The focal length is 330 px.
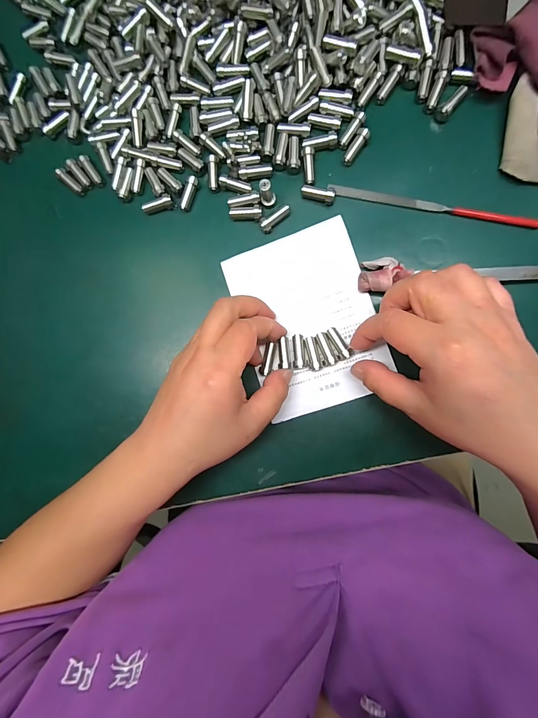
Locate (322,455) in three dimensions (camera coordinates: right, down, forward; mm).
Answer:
(42, 77, 264)

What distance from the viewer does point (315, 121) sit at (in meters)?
0.260

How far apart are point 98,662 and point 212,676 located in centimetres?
6.4

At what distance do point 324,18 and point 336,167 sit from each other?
0.346 feet

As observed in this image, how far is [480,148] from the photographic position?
0.823ft

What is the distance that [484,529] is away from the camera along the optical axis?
22.1cm

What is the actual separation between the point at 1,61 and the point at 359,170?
1.079ft

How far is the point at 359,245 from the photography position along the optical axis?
26.2cm

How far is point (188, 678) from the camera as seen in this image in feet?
0.557

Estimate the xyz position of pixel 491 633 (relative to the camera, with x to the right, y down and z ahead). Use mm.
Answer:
(117, 144, 175)

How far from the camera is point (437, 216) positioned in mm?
254

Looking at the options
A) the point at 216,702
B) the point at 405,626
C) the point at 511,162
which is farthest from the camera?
the point at 511,162

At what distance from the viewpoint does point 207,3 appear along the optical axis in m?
0.264

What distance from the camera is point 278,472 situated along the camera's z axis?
0.878 feet

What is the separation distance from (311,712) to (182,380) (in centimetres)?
17.8

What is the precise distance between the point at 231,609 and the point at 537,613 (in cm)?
16.6

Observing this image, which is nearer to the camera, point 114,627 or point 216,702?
point 216,702

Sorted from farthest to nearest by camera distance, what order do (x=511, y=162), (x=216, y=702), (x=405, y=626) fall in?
(x=511, y=162)
(x=405, y=626)
(x=216, y=702)

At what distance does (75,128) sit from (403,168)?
277 millimetres

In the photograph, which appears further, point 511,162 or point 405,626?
point 511,162

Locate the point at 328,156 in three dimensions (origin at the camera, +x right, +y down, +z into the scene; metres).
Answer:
(0.048, -0.162, 0.265)

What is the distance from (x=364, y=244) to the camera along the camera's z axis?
26.2 centimetres
